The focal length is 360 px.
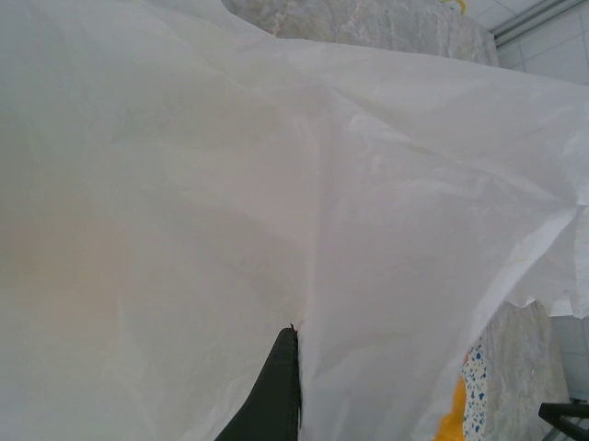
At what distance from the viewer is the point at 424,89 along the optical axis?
0.731 ft

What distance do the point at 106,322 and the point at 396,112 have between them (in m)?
0.220

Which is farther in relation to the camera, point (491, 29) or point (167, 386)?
point (491, 29)

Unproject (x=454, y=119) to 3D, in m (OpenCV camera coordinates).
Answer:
(0.098, -0.062, 0.219)

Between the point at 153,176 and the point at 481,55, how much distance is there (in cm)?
65.6

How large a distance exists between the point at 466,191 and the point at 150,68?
215 mm

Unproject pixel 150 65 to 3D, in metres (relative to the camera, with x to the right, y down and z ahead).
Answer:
(-0.095, -0.104, 0.237)

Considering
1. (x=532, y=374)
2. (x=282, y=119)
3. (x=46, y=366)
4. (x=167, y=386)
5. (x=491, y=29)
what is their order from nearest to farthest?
(x=46, y=366), (x=167, y=386), (x=282, y=119), (x=532, y=374), (x=491, y=29)

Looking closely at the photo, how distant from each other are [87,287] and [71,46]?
147mm

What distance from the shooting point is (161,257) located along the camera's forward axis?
229 millimetres

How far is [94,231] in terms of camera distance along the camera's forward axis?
21.2cm

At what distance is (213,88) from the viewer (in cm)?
25.4

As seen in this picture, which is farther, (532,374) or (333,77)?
(532,374)

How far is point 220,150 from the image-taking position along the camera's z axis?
26.0 cm

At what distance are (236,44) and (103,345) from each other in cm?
21.9

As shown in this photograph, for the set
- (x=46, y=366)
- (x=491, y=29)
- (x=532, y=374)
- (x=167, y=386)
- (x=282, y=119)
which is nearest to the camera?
(x=46, y=366)

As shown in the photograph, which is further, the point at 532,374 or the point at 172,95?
the point at 532,374

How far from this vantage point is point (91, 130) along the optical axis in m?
0.217

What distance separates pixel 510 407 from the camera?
496 millimetres

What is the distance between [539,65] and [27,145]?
33.30 inches

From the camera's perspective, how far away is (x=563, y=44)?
0.666 metres

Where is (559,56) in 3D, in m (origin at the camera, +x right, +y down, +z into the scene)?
(0.501, -0.312, 0.672)

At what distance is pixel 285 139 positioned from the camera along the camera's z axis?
269mm
